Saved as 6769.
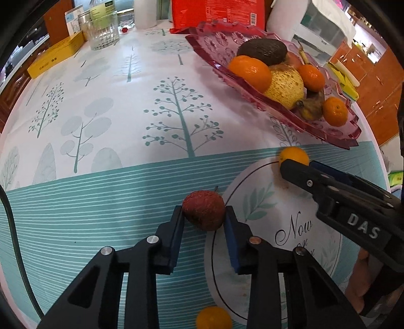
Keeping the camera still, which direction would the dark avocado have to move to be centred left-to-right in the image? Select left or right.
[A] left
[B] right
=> A
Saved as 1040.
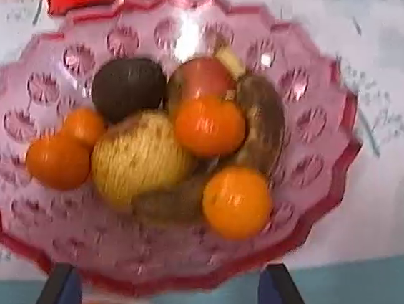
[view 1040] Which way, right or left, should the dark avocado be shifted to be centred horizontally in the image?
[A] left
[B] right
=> B
